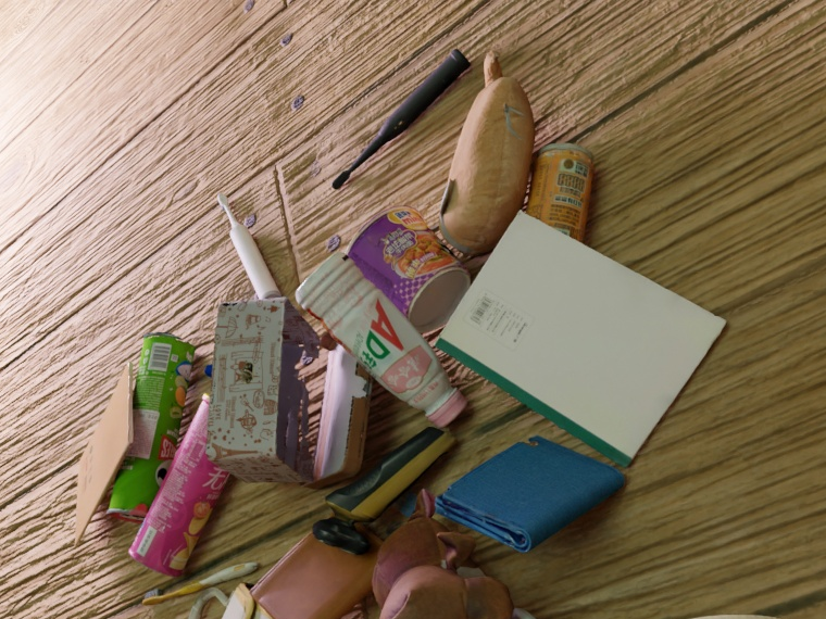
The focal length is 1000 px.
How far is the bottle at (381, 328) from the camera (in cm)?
97.8
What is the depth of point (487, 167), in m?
0.954
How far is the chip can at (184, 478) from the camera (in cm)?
117.5
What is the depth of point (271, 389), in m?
0.975
